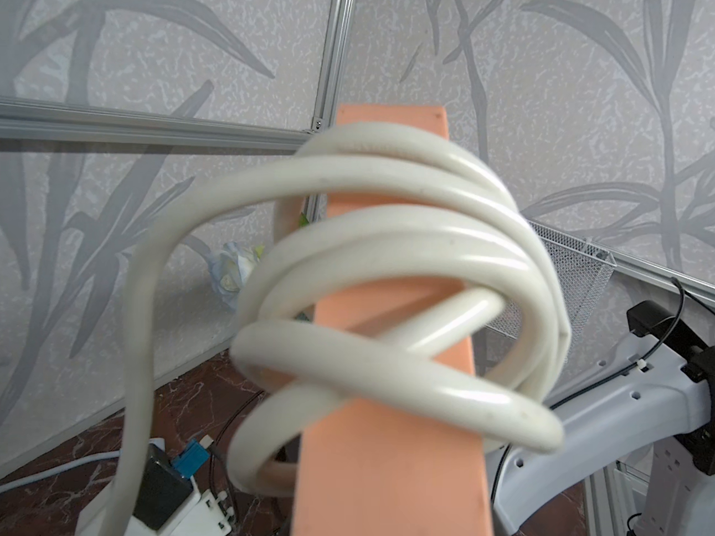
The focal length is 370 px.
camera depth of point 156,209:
0.59 metres
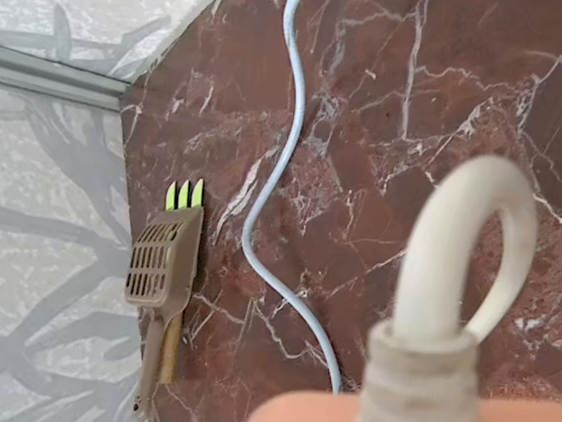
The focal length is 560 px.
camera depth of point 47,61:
0.74 metres
